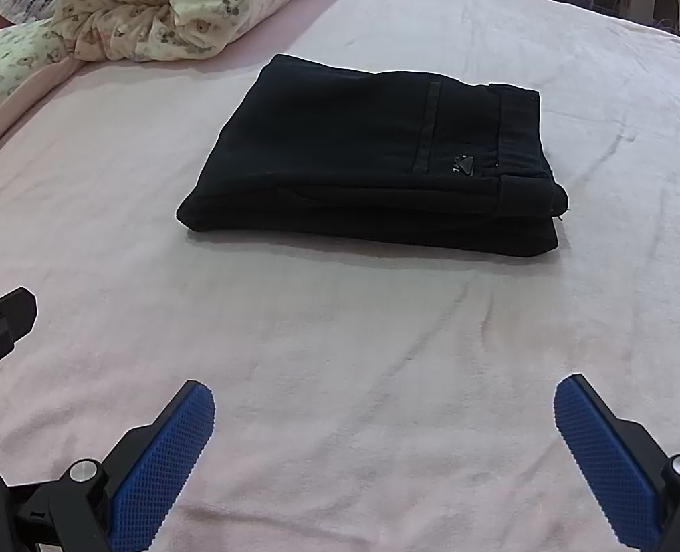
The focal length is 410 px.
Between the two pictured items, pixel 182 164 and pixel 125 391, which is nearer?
pixel 125 391

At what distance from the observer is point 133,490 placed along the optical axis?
6.7 centimetres

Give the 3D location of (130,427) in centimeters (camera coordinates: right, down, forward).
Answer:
(-14.2, 10.0, 23.6)

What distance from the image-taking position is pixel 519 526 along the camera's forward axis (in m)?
0.189

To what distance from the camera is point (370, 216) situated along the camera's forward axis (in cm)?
30.9

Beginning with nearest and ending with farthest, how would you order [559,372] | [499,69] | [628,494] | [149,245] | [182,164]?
[628,494]
[559,372]
[149,245]
[182,164]
[499,69]

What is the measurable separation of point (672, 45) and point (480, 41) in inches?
25.09

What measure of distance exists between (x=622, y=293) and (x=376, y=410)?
0.732 ft

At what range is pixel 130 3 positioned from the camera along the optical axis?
21.14 inches

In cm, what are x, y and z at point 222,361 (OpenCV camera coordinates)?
(-8.0, 5.7, 26.7)

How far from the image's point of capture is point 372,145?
1.154 ft

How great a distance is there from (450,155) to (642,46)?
792 mm

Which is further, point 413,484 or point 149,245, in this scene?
point 149,245

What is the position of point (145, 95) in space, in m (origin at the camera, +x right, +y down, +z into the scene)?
(-0.285, -0.251, 0.501)

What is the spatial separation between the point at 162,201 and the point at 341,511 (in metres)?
0.310

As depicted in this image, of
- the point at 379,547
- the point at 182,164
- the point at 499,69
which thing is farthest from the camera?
the point at 499,69

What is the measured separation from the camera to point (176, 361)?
0.876ft

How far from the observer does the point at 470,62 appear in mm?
530

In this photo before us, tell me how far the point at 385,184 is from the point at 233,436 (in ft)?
0.666

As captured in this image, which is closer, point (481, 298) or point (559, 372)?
point (559, 372)

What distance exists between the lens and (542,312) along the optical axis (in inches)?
10.93

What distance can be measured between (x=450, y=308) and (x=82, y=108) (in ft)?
1.937

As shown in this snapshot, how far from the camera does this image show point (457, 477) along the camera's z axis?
0.213 metres
